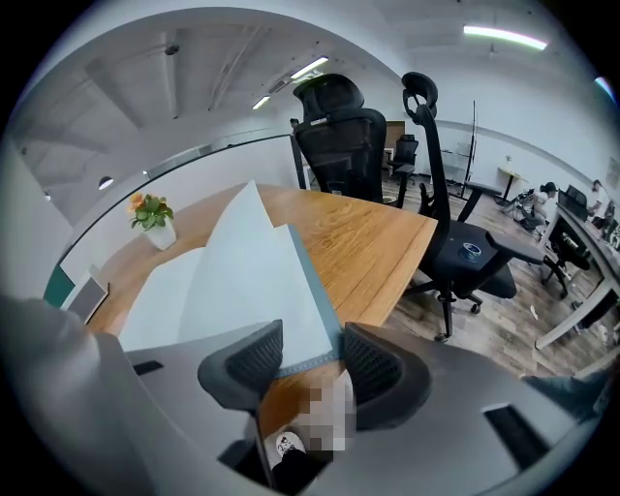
1. Would you say the spot at (416, 319) or the spot at (421, 241) is farther from the camera? Answer in a sentence.
When the spot at (416, 319) and the spot at (421, 241) are compared by camera distance, the farther is the spot at (416, 319).
2. Please tell me the depth of the spot at (299, 352) as seen from the camera. I need it in cm. Answer in a sentence.
Seen from the camera, the spot at (299, 352) lies at a depth of 10.0 cm.
3. Where along the depth axis is the spot at (358, 253), counting from the camera? I need it in cm. Answer in a sentence.
From the viewpoint of this photo, the spot at (358, 253) is 18.5 cm away.
4. Guess how far the spot at (364, 117) is from the lens. I need it in cm. Answer in a sentence.
From the look of it, the spot at (364, 117) is 42.4 cm from the camera.
